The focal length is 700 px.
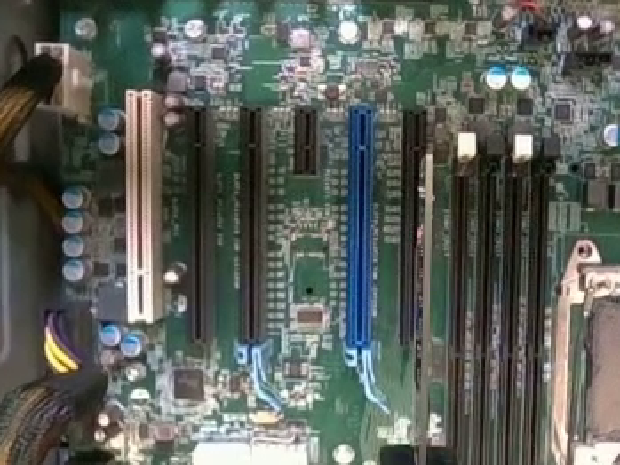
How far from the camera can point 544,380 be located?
26.7cm

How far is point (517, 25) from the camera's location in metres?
0.264

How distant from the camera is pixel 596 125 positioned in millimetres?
263

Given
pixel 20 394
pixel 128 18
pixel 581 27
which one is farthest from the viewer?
pixel 128 18

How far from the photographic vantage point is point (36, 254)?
26.9cm

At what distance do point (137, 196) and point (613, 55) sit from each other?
184 mm

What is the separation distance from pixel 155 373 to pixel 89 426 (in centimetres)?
3.1

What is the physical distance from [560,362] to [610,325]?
2.4 cm

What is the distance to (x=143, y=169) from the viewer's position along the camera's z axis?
26.1 cm

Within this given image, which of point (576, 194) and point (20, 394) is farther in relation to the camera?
point (576, 194)

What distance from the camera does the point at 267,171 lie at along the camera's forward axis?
0.271 metres

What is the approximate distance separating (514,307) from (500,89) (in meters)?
0.084

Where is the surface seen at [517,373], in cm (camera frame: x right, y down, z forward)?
(8.1, 5.5, 26.7)

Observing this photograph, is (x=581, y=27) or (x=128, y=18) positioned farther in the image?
(x=128, y=18)

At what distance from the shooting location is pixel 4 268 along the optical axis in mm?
250

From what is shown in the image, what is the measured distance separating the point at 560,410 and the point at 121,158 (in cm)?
19.6

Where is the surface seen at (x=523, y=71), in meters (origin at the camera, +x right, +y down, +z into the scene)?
(0.079, -0.059, 0.255)

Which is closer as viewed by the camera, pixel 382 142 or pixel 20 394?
pixel 20 394

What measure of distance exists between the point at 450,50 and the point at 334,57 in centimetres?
4.4

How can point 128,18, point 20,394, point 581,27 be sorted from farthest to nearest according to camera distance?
point 128,18 > point 581,27 > point 20,394

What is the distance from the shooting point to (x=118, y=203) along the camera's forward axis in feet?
0.905

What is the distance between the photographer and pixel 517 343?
0.267 meters

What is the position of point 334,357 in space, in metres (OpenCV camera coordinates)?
(0.010, 0.049, 0.274)
